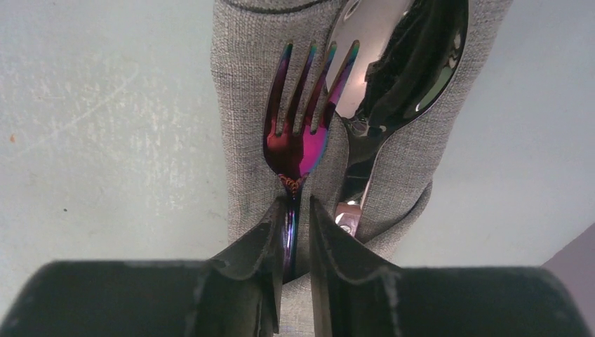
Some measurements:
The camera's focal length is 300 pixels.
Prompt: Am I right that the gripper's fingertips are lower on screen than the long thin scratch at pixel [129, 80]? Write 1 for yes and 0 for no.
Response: 1.

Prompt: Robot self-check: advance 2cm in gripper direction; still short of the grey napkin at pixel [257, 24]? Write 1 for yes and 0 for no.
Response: 0

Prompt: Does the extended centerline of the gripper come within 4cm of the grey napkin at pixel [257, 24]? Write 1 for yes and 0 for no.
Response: 0

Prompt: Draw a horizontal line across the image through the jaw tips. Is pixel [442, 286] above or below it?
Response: In the image, pixel [442, 286] is below the jaw tips.

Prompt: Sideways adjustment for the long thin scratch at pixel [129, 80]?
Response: About 6.7cm to the left.

